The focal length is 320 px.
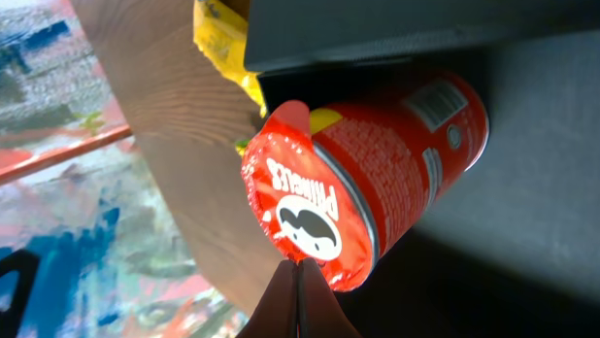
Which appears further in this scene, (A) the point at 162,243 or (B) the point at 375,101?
(A) the point at 162,243

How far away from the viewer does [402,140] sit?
0.112 meters

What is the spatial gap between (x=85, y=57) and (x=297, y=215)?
986 mm

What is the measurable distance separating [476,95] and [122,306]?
119.1 cm

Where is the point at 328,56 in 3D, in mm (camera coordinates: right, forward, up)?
(10, 107, 38)

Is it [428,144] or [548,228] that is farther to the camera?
[548,228]

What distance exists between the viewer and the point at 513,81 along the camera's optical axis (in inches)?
5.50

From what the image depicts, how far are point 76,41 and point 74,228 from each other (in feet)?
1.731

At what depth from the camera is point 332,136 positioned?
10.2 centimetres

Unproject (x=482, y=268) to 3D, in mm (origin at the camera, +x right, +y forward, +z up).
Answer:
(111, 194, -61)

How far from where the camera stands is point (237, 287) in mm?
646

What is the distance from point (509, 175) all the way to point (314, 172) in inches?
4.52

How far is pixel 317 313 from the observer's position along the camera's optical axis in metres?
0.065

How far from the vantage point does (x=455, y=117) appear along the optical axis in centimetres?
13.4

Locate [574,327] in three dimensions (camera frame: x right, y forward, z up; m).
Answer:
(0.144, 0.168, -0.083)

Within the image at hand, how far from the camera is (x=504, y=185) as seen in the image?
0.163m

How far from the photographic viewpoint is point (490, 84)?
0.481ft

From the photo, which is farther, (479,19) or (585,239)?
(585,239)

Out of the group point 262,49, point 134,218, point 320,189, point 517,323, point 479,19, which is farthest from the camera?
point 134,218

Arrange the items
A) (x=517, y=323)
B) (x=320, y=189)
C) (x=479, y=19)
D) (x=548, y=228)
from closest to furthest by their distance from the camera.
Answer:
(x=479, y=19) < (x=320, y=189) < (x=548, y=228) < (x=517, y=323)

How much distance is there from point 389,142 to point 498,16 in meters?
0.048

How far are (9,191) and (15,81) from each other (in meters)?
0.286

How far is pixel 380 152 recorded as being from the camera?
0.342 ft
